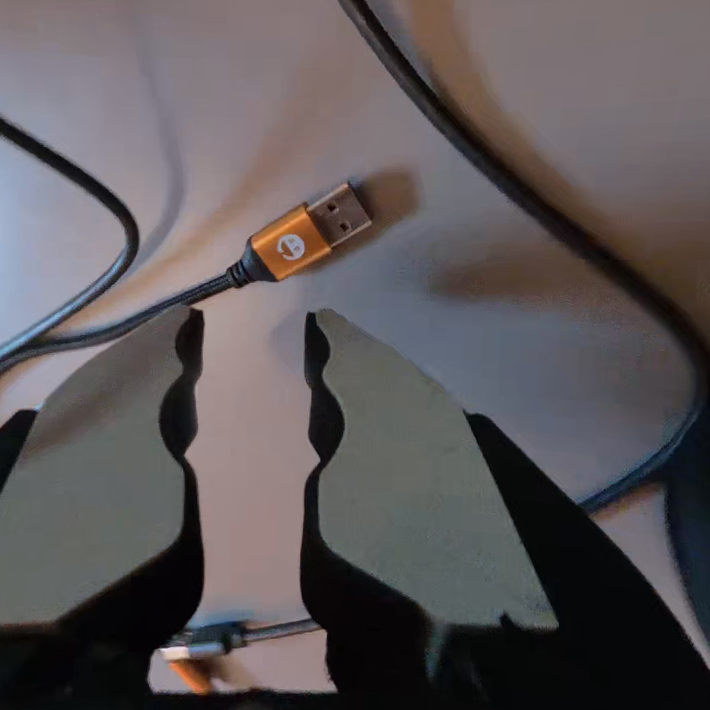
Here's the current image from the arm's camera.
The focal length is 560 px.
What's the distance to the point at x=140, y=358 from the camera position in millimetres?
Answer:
101mm
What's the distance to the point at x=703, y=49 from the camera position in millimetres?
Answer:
130mm
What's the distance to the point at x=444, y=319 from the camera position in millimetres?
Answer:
158mm
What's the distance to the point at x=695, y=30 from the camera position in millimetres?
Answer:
128mm
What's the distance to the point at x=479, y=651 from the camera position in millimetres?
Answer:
64mm
